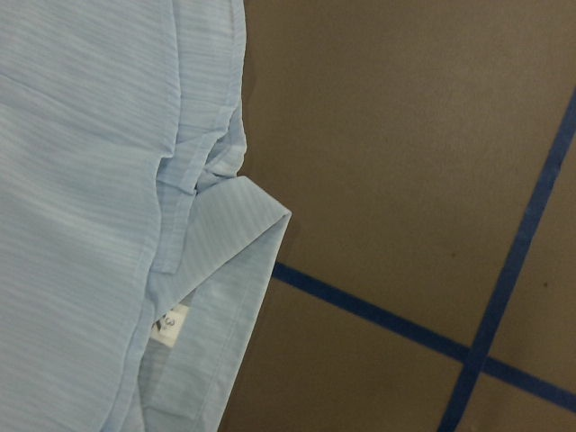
The camera is separated from the spot at pixel column 140, row 271 by 9.9 in.
As the crow flies, the spot at pixel column 78, row 292 to the spot at pixel column 469, row 368 is 9.2 in.
In camera coordinates, the spot at pixel column 303, row 202 has a depth of 10.1 in.
The spot at pixel column 253, row 242 sits 9.7 in from the camera.
Measured from the camera, the spot at pixel column 78, row 292 is 9.9 in away.
